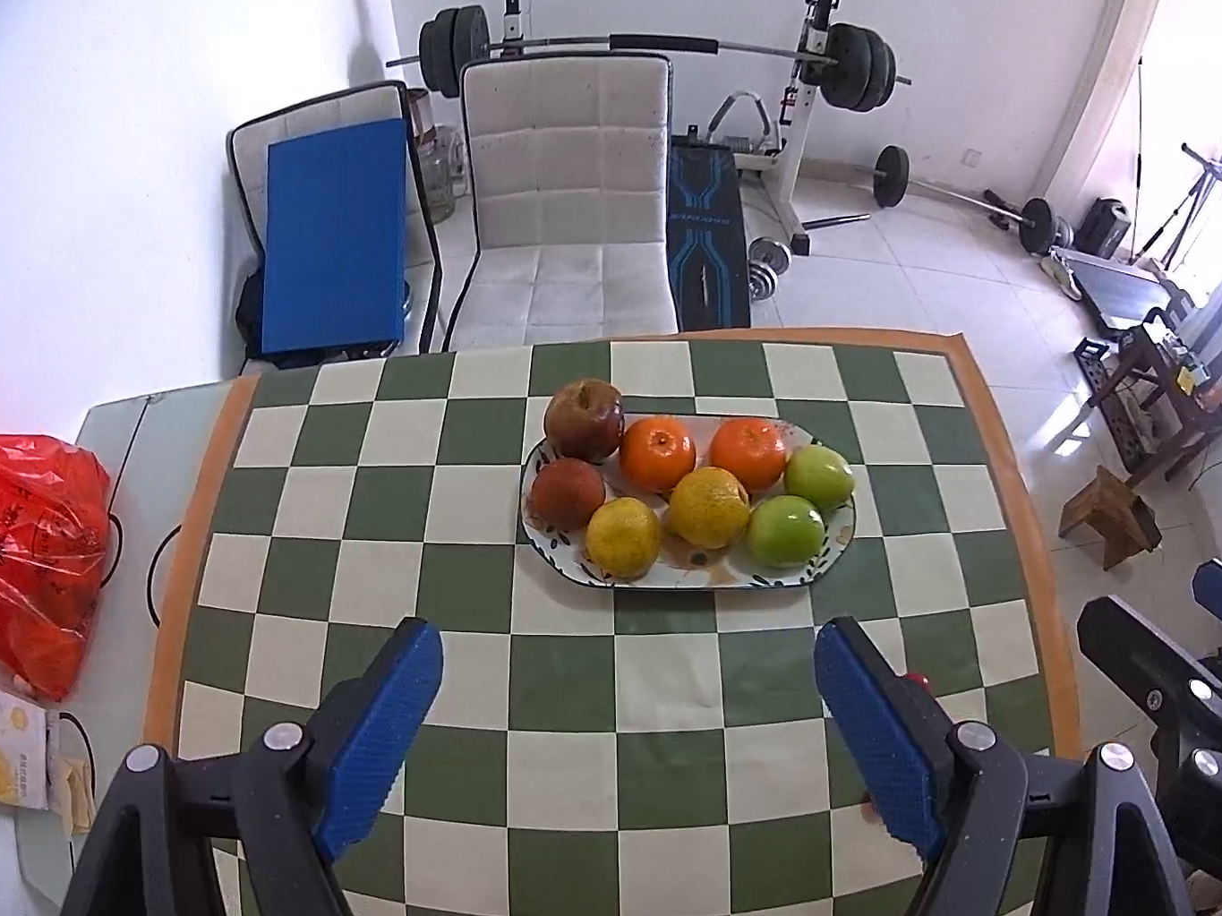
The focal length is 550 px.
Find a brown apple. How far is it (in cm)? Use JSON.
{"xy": [584, 423], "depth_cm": 41.8}
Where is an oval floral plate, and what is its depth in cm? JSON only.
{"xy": [678, 565], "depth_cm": 43.1}
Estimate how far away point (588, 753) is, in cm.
36.5
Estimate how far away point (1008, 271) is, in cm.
191.4
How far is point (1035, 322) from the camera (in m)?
1.747
